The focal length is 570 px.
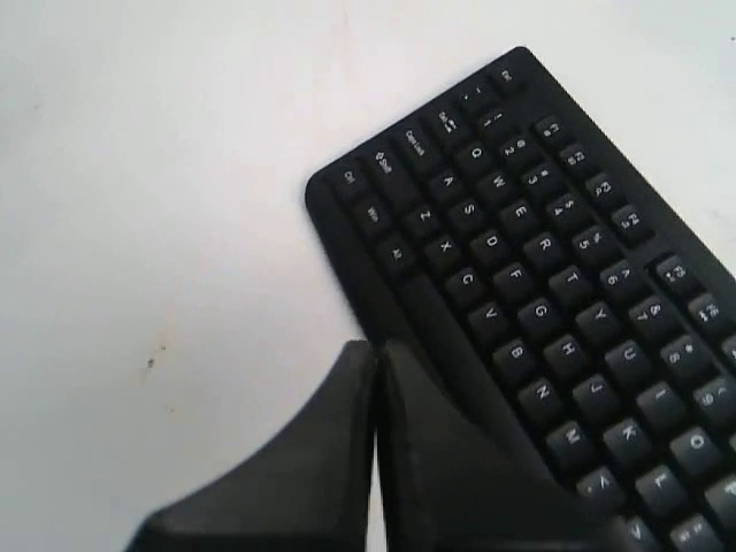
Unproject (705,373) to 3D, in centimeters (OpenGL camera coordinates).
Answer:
(13.3, -4.7, -22.5)

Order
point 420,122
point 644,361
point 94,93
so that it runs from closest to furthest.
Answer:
point 644,361 < point 420,122 < point 94,93

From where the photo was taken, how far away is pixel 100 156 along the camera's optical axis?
33.7cm

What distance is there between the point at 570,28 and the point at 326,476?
0.319 meters

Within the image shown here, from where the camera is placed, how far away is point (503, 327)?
0.811ft

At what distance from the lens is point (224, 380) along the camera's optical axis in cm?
27.9

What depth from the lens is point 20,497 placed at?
274 millimetres

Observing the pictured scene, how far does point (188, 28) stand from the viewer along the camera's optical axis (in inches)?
14.37

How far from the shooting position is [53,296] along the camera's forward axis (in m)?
0.309

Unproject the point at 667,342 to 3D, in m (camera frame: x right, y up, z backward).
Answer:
(0.121, -0.036, -0.232)

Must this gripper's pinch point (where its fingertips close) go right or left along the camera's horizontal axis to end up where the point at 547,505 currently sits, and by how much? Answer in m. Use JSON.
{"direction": "right", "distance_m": 0.017}

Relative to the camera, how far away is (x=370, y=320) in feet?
0.874

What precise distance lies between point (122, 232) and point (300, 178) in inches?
4.08

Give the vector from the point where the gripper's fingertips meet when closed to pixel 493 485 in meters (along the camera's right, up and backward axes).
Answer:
(0.012, 0.008, 0.057)

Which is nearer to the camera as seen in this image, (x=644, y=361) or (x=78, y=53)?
(x=644, y=361)

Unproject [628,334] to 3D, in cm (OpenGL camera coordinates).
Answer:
(10.8, -3.4, -23.6)

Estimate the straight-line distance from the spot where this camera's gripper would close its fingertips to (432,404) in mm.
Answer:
34

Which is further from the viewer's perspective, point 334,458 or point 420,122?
point 420,122

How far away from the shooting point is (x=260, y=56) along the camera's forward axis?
350 millimetres

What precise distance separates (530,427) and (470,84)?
0.172 meters

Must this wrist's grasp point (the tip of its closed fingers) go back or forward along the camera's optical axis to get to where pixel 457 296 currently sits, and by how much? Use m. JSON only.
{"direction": "forward", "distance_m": 0.136}

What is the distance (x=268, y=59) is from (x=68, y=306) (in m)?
0.182

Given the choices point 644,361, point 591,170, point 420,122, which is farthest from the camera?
point 420,122

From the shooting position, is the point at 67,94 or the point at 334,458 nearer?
the point at 334,458

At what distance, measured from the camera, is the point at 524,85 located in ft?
0.949

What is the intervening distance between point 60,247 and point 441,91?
0.756ft

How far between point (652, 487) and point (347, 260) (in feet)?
0.516
